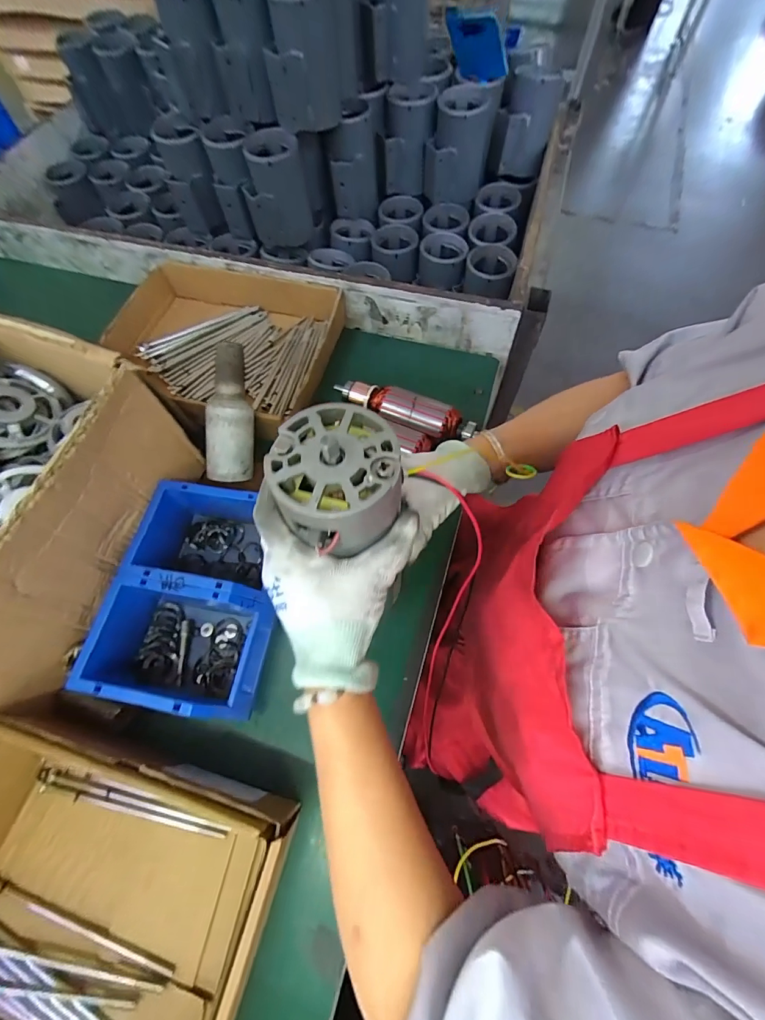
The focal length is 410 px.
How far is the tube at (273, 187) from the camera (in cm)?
66.2
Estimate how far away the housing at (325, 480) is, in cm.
25.7
